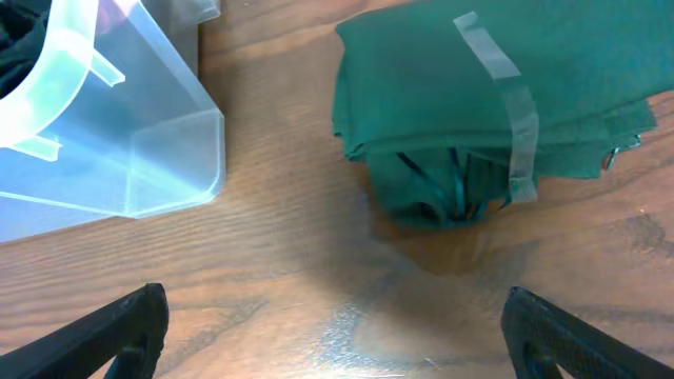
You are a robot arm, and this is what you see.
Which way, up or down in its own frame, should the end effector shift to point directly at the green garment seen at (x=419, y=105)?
Up

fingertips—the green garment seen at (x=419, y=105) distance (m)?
0.118 metres

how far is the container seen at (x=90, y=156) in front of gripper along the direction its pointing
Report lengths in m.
0.083 metres

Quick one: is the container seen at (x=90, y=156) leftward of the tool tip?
Yes

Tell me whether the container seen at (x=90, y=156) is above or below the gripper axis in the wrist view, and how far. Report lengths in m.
Up: 0.017 metres

